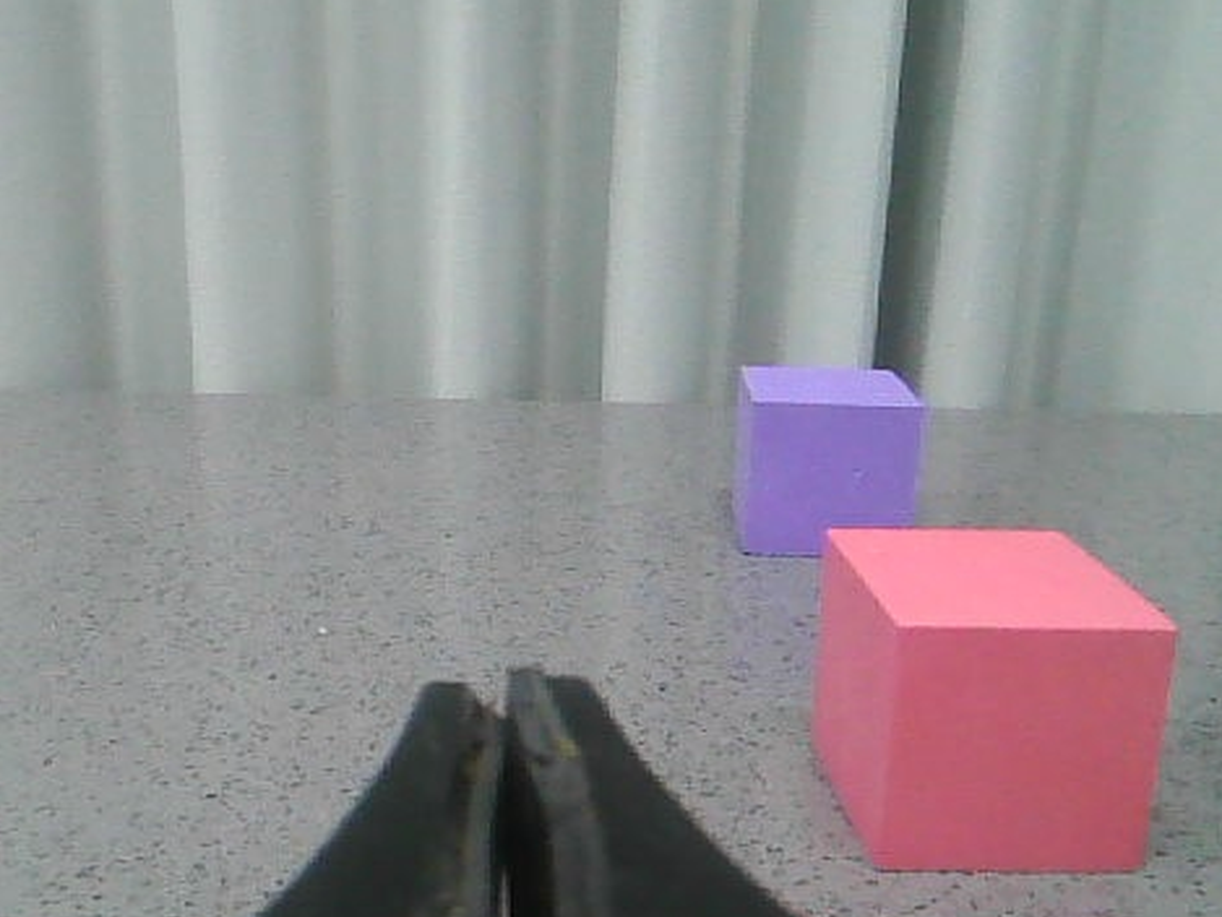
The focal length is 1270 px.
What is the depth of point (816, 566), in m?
0.47
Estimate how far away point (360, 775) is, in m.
0.33
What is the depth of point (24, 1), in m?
0.68
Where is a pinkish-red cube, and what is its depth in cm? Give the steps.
Location: (986, 696)
Endpoints: (814, 700), (1168, 700)
Size in pixels = 1168 - 814 = 354 px
Physical size: about 8.4 cm
Distance = focal length * physical size / size in pixels = 1270 * 8.4 / 354 = 30.1 cm
